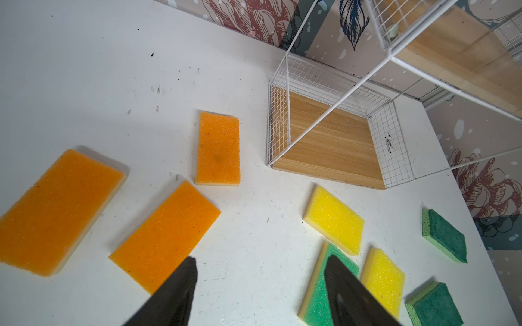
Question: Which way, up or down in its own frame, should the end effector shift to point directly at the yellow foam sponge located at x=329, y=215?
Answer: Down.

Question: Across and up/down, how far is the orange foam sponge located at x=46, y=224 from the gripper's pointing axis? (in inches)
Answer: Left by 8.9 inches; down by 2.3 inches.

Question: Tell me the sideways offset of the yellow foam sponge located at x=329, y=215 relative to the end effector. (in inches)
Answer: Right by 5.1 inches.

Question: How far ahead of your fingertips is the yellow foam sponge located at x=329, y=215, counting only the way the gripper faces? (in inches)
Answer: Around 7.7 inches.

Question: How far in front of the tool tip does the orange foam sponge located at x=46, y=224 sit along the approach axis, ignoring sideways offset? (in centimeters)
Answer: Around 8.7 centimeters.

